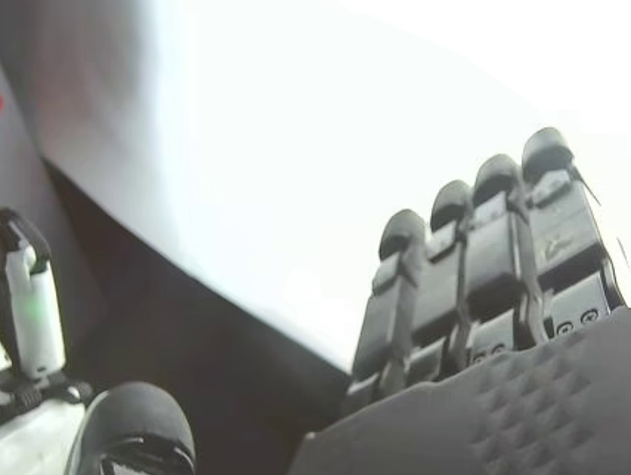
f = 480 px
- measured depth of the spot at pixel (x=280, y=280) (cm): 48
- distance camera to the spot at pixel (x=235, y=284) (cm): 52
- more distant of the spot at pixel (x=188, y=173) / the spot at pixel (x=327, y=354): spot at pixel (x=327, y=354)
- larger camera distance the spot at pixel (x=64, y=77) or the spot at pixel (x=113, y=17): spot at pixel (x=64, y=77)
